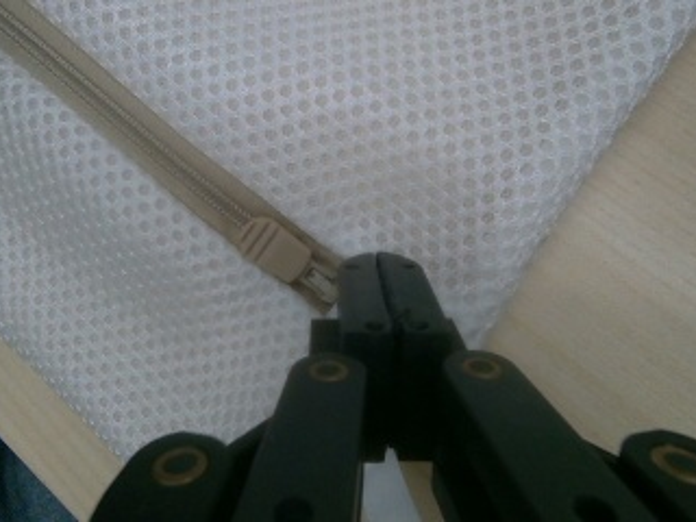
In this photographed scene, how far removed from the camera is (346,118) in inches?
4.44

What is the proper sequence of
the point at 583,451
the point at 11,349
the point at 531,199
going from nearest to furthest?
the point at 583,451 → the point at 531,199 → the point at 11,349

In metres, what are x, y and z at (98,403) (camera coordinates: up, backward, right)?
(-0.037, -0.119, -0.064)

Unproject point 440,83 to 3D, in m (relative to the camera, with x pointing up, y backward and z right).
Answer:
(0.041, -0.111, 0.021)

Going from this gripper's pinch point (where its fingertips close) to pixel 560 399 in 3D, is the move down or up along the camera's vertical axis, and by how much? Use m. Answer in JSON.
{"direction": "down", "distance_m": 0.025}

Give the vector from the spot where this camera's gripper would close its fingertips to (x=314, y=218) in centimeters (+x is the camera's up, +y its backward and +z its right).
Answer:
(1.7, -0.1, -1.3)

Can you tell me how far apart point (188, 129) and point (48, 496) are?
0.589ft

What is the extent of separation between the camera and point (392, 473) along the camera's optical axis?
9.5cm

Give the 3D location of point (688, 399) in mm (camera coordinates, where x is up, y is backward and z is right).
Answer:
(-30, -105, 74)

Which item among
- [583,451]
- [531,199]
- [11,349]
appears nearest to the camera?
[583,451]

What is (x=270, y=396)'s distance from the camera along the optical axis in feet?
0.360

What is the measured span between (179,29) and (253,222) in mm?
54

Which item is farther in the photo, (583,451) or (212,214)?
(212,214)

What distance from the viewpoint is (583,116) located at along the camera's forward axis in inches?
4.11

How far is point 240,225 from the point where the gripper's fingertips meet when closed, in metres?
0.035

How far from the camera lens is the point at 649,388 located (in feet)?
0.349

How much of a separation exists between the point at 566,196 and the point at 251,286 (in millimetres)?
75

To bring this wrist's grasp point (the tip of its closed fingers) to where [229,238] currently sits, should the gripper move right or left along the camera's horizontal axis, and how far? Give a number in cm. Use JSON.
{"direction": "left", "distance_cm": 3.4}

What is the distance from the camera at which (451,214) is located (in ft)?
0.355

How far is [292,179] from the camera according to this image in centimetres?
11.5

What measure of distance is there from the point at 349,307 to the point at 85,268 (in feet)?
0.271

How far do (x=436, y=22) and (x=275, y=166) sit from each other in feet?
0.167

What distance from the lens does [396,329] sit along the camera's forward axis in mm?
69

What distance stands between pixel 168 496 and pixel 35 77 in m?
0.125

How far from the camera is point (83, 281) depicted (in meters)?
0.121

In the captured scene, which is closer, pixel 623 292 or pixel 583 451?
pixel 583 451

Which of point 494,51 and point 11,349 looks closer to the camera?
point 494,51
